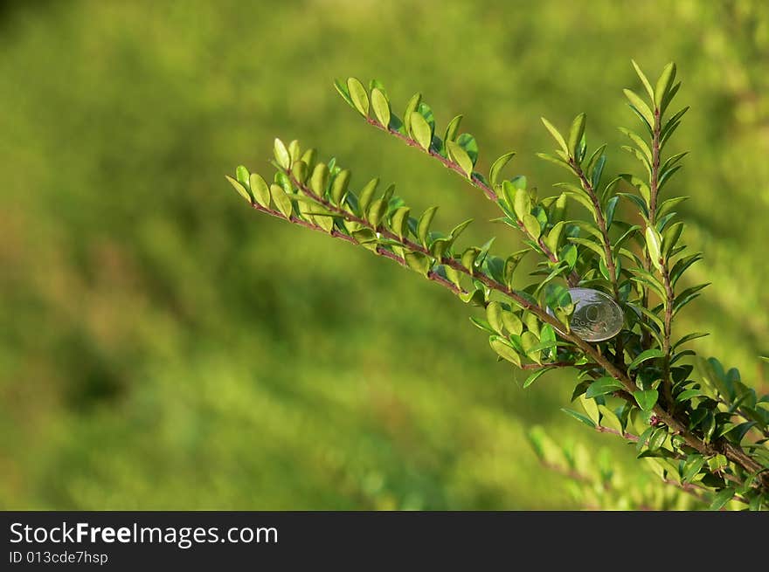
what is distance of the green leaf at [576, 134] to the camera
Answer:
0.411 m
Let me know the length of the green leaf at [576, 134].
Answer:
0.013 m
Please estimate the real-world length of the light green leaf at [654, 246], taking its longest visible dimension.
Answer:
0.014 m
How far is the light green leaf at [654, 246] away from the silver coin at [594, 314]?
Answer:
0.028 m
